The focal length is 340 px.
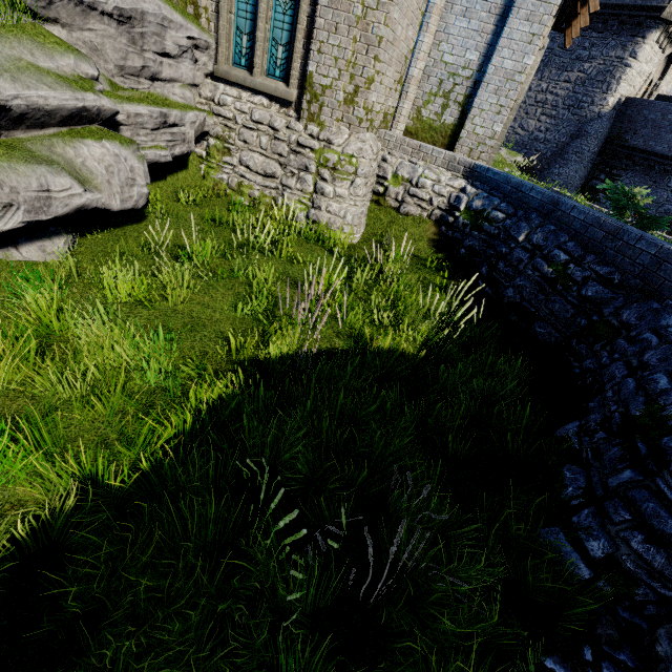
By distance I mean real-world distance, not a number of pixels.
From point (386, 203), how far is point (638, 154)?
24.5 m

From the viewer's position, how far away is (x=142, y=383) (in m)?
3.93

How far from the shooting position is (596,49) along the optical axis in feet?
72.7

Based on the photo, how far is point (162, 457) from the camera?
10.0 ft

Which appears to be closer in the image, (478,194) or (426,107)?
(478,194)

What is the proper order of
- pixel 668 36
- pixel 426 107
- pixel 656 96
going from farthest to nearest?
pixel 656 96 → pixel 668 36 → pixel 426 107

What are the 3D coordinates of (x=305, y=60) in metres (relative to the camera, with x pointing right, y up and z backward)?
(-0.72, 6.43, -7.84)

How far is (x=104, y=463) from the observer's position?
3.12m

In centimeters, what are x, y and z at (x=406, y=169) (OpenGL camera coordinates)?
(189, 443, -895)

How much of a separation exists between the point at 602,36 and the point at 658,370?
30.0 m

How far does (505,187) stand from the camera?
7.82 metres

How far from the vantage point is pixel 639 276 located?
5246mm

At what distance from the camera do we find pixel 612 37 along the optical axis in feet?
70.4

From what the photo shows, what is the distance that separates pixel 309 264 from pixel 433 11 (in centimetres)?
747

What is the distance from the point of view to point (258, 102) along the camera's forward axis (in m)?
8.48

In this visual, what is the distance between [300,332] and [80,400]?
278 centimetres

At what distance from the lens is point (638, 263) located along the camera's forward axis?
527cm

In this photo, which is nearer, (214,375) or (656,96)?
(214,375)

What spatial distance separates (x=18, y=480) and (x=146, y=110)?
23.7 ft

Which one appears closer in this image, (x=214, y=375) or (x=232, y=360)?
(x=214, y=375)

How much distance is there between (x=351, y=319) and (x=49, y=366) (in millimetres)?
4053

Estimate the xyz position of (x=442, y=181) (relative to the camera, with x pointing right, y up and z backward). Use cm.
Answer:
(275, 400, -867)

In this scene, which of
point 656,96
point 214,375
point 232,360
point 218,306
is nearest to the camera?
point 214,375
